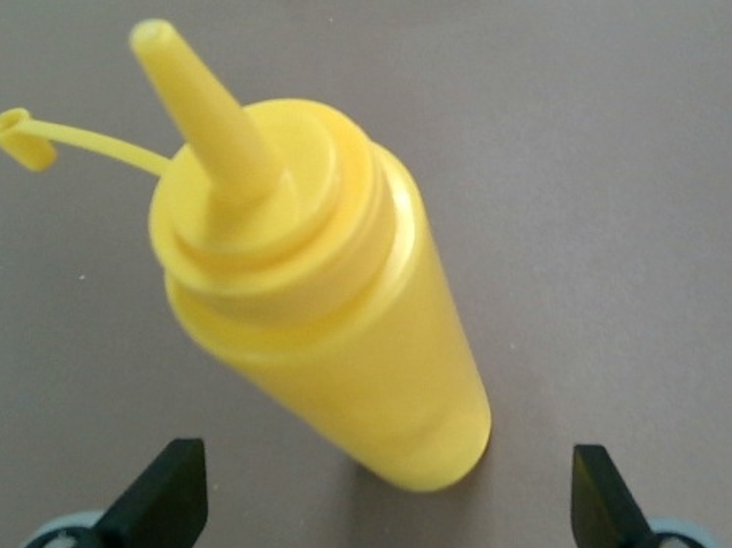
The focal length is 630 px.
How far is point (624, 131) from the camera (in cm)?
27.5
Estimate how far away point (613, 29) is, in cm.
30.8
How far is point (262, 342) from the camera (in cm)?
9.7
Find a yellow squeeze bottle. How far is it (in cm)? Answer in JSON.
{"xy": [320, 310], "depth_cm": 9.4}
